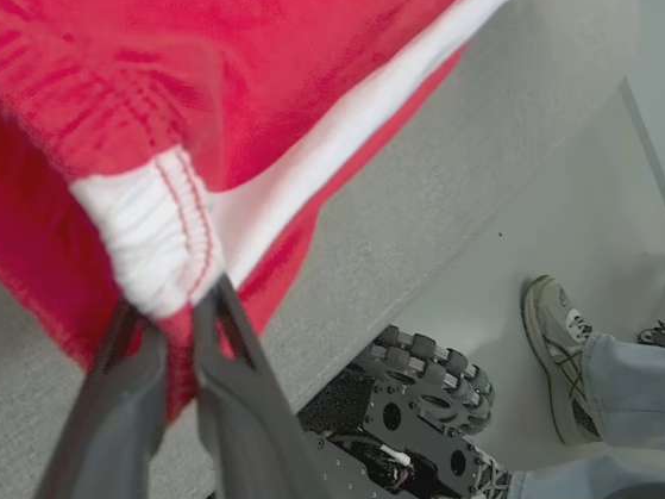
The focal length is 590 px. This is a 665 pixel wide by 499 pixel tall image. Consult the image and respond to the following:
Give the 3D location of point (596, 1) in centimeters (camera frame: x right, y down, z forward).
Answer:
(19.8, -18.9, 48.2)

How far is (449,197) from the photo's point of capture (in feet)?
1.031

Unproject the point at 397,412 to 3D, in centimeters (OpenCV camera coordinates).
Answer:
(4.9, 13.1, 51.0)

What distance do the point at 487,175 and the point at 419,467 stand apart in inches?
11.55

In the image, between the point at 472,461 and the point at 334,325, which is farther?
the point at 472,461

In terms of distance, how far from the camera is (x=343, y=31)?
0.733 ft

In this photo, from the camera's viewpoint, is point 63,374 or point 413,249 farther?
point 413,249

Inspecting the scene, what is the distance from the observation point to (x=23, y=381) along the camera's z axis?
0.153m

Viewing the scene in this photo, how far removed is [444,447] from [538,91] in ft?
0.998

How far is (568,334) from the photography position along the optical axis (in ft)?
3.242

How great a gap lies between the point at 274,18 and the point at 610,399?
89.1 centimetres

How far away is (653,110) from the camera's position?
4.329 feet

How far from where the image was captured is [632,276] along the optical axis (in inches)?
52.03

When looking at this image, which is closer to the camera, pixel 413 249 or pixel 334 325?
pixel 334 325

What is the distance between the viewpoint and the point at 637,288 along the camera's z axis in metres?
1.335

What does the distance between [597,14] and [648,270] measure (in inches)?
39.82

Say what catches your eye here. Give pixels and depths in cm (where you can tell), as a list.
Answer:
- studded wheels [426, 386]: 51.7 cm
- pale floor [575, 226]

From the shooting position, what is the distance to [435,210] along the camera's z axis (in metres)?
0.306
